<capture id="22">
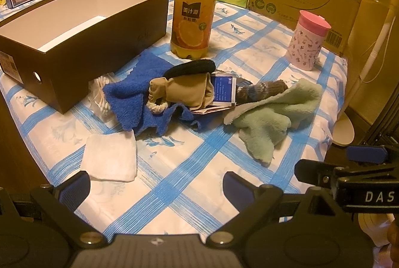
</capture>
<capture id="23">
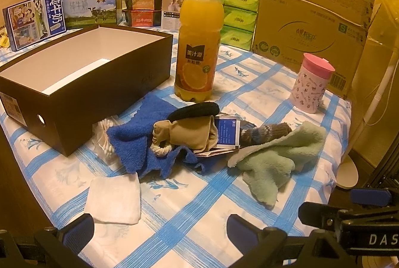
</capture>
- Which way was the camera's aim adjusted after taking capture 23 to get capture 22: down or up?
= down
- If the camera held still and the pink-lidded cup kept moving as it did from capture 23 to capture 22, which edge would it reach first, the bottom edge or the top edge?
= the top edge
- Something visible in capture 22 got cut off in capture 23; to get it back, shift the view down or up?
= down
